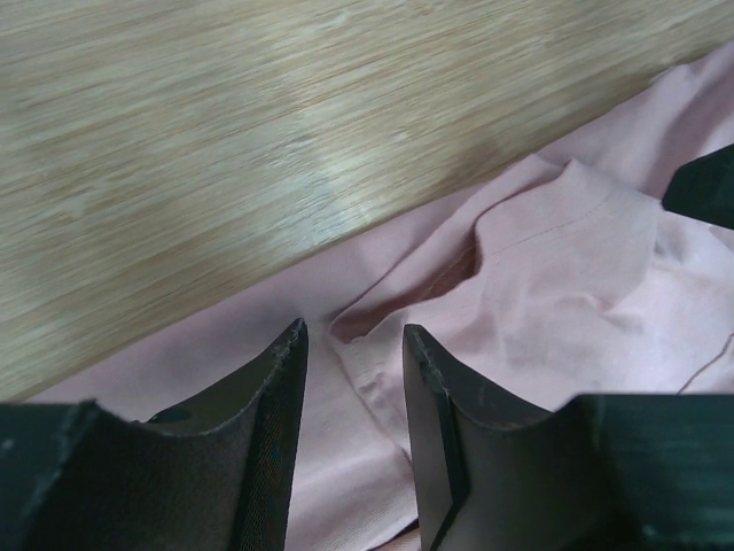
1. Say whether the arm needs to shift left or right to align with the pink cloth near column 552, row 274.
Right
2. Given the gripper's current pointing direction, how far ahead of the fingertips is the pink cloth near column 552, row 274? Report lengths in inches.
About 1.2 in
